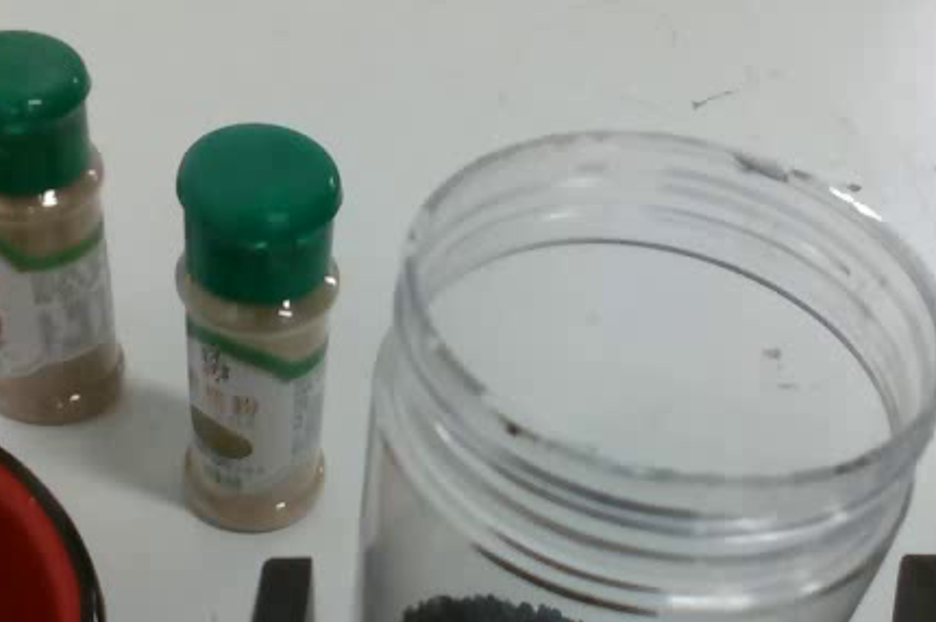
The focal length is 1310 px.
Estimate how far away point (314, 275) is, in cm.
29.8
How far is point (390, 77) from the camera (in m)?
0.515
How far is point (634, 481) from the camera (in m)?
0.128
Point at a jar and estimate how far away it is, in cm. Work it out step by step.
Position in the image: (671, 566)
Edges: (374, 379), (876, 566)
Size in the image = √((876 − 374)² + (566 − 379)²) = 536 px
Real size ≈ 6.0 cm
Depth = focal length × real size / size in the image = 1310 × 6.0 / 536 = 14.7 cm
